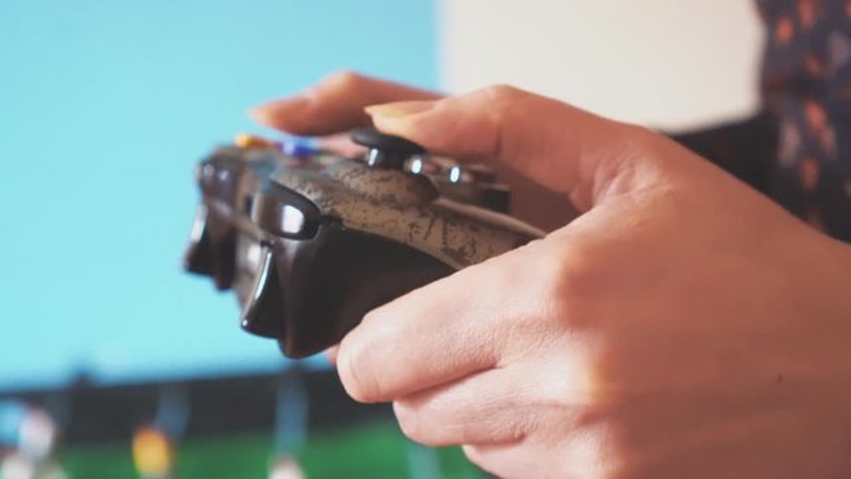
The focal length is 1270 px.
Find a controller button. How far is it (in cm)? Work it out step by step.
Location: (263, 300)
Endpoints: (262, 335), (267, 246)
Span in the image = sqrt((267 - 262)^2 + (335 - 246)^2) = 89 px
True span ≈ 2.0 cm
Distance from the camera = focal length * true span / span in the image = 1270 * 2.0 / 89 = 28.5 cm
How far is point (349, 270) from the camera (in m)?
0.285
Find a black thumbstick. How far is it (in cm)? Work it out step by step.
Location: (384, 148)
Endpoints: (351, 137), (424, 152)
Span in the image = sqrt((424 - 351)^2 + (152 - 137)^2) = 75 px
True span ≈ 1.8 cm
Distance from the camera = focal length * true span / span in the image = 1270 * 1.8 / 75 = 30.5 cm
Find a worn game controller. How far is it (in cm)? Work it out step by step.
Location: (339, 232)
Endpoints: (188, 250), (541, 232)
Span in the image = sqrt((541 - 188)^2 + (250 - 232)^2) = 353 px
True span ≈ 8.2 cm
Distance from the camera = focal length * true span / span in the image = 1270 * 8.2 / 353 = 29.5 cm
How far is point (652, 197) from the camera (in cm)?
28.2
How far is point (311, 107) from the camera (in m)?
0.389
